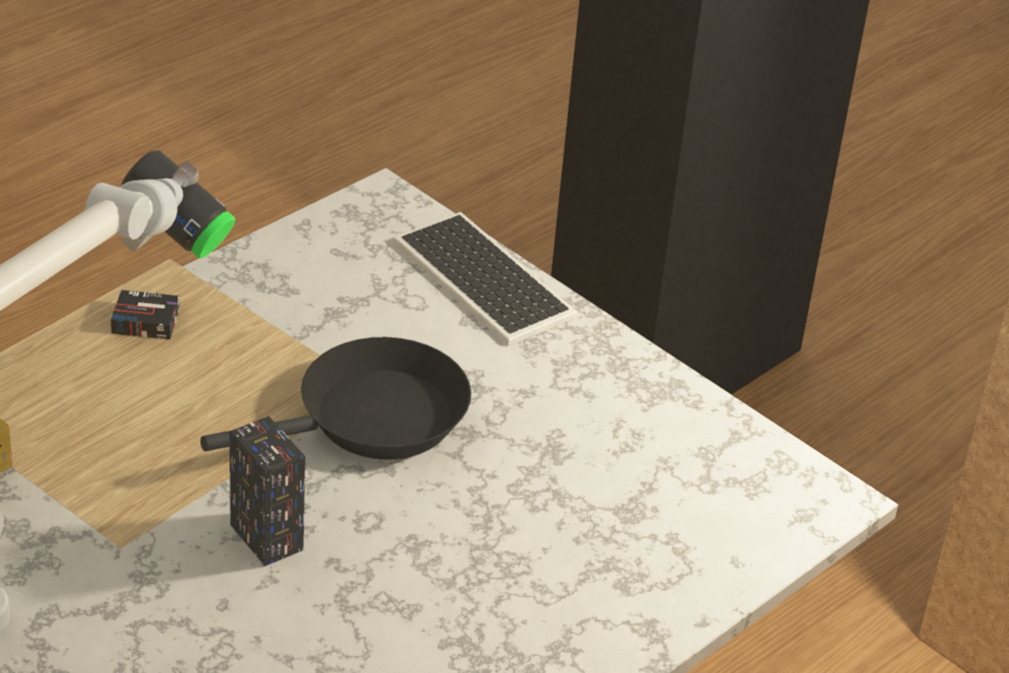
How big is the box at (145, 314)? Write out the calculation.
True size ≈ 9.2 cm
Edges: (113, 311), (176, 317)
Size in the image = √((176 − 113)² + (317 − 311)²) = 63 px
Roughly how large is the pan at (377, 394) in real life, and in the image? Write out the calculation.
True size ≈ 23.1 cm
Edges: (305, 375), (461, 418)
Size in the image = √((461 − 305)² + (418 − 375)²) = 162 px
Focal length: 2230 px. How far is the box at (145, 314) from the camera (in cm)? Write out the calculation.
Distance from the camera = focal length × true size / size in the image = 2230 × 9.2 / 63 = 325.7 cm
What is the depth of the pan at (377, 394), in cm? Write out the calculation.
Distance from the camera = focal length × true size / size in the image = 2230 × 23.1 / 162 = 318.0 cm
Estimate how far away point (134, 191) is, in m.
2.85
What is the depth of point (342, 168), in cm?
505.6
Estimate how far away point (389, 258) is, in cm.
345.2
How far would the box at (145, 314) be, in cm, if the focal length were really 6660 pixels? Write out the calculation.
Distance from the camera = focal length × true size / size in the image = 6660 × 9.2 / 63 = 972.6 cm
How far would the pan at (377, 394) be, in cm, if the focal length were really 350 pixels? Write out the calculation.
Distance from the camera = focal length × true size / size in the image = 350 × 23.1 / 162 = 49.9 cm
